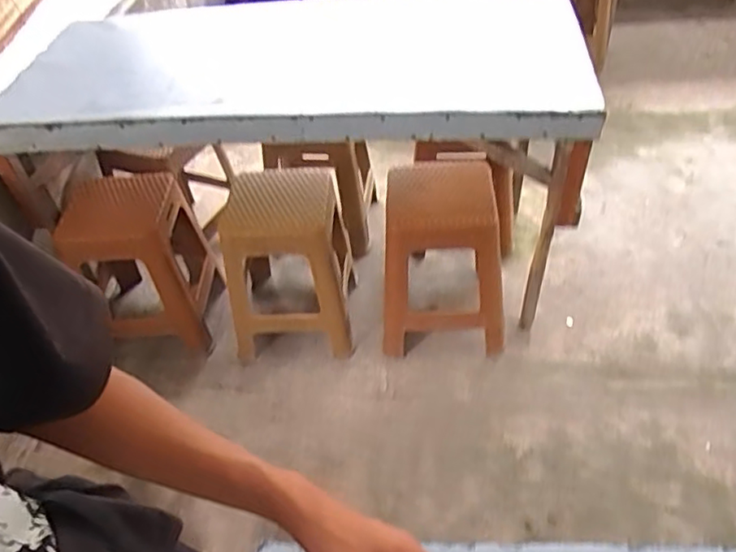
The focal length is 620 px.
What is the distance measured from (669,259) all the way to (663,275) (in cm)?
9.4

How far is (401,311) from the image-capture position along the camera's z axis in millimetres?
1787

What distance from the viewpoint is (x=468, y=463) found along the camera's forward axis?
163.4 cm

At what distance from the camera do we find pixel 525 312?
1.95m

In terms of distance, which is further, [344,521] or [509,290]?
[509,290]

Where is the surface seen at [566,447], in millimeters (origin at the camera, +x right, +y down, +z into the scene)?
(523, 452, 1622)

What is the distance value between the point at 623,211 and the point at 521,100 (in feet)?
2.01

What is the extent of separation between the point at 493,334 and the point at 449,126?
2.279ft

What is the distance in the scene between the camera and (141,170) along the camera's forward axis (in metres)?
1.92

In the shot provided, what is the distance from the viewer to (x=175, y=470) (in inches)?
18.66

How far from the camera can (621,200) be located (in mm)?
2346

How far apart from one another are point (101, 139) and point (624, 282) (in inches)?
64.23

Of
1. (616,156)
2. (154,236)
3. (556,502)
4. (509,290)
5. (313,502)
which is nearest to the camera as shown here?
(313,502)

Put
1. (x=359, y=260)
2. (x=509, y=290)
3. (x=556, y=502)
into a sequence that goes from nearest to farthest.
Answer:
(x=556, y=502), (x=509, y=290), (x=359, y=260)

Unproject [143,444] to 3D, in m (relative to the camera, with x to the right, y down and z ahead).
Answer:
(-0.170, 0.128, 0.467)

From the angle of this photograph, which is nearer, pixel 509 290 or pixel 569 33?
pixel 569 33

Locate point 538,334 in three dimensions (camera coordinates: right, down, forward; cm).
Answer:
(52.5, 18.2, 190.3)

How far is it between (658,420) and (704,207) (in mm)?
1052

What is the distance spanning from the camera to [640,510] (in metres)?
1.48

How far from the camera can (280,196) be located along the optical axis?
5.836 ft

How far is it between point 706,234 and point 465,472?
1323mm

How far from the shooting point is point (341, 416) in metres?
1.76
